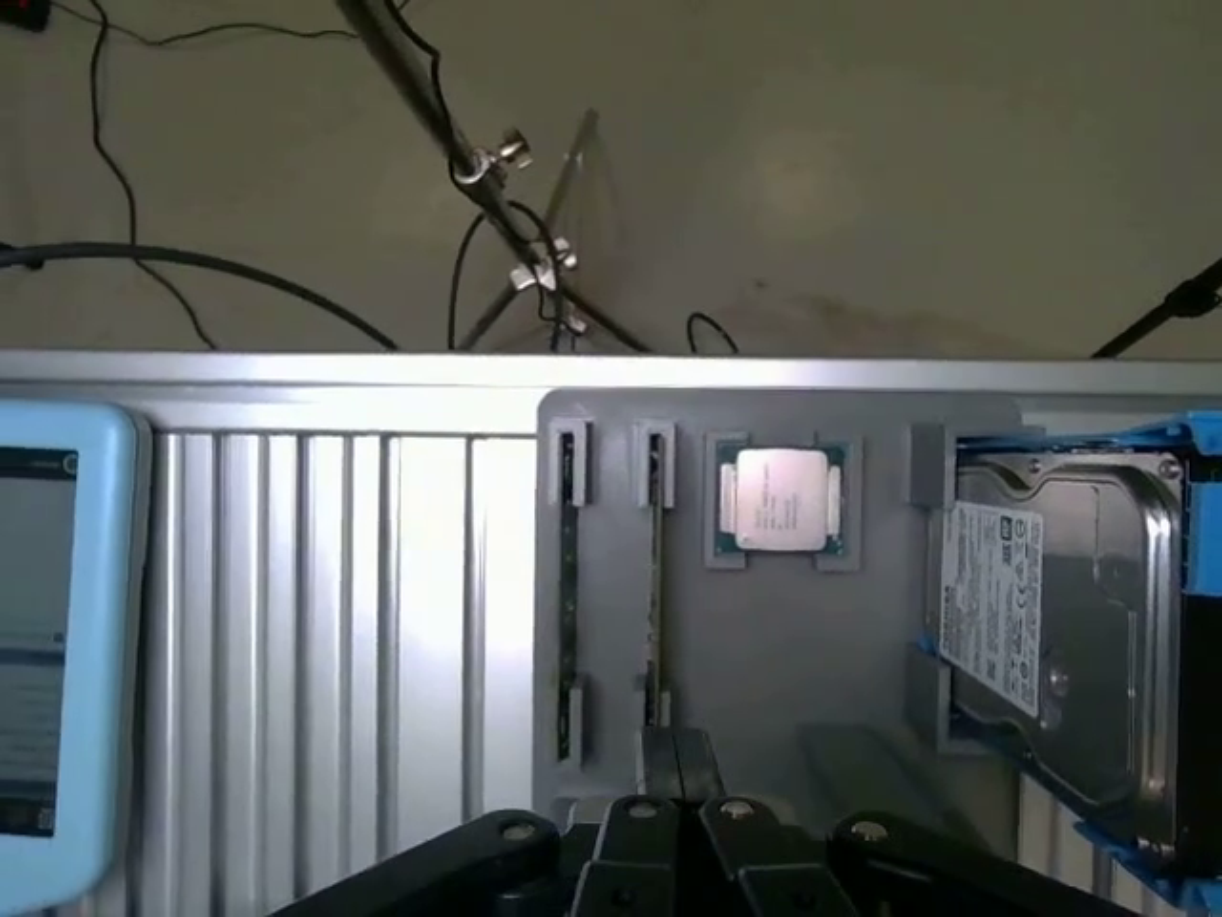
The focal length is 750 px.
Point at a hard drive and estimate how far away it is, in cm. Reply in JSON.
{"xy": [1079, 629], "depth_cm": 20.4}
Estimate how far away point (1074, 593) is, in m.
0.206
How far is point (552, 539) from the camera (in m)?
0.330
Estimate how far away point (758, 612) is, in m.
0.325
